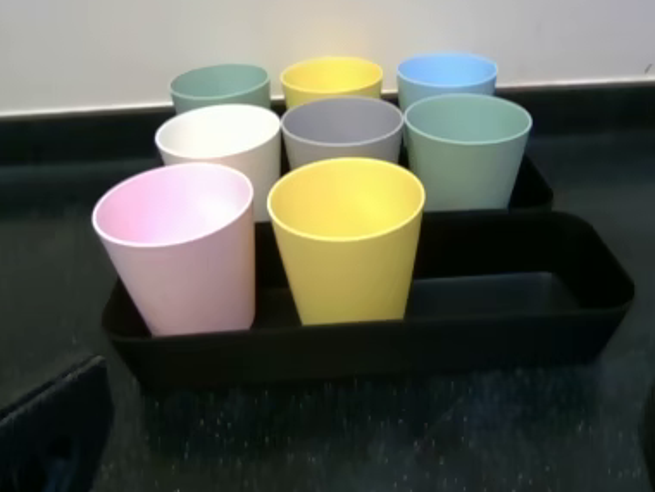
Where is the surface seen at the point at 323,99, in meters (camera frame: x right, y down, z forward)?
(-0.003, -0.097, 0.367)

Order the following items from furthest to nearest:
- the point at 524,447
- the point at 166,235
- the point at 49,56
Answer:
1. the point at 49,56
2. the point at 166,235
3. the point at 524,447

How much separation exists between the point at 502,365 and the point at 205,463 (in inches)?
5.97

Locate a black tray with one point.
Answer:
(531, 301)

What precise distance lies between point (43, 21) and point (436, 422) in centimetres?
43.8

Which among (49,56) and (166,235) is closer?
(166,235)

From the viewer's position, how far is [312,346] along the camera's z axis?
0.893 feet

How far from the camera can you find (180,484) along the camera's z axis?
0.817ft

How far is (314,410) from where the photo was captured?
0.277 m

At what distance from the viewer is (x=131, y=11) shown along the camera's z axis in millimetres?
457

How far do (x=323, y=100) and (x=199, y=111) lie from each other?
0.265 feet

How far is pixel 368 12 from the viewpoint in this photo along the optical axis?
45.1cm

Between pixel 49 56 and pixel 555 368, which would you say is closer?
pixel 555 368

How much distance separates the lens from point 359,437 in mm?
262

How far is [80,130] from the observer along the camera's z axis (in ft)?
1.629

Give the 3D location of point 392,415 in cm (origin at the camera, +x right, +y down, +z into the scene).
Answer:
(3.1, 8.1, 27.1)

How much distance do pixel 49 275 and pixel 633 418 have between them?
0.358m

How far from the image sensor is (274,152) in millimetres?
344
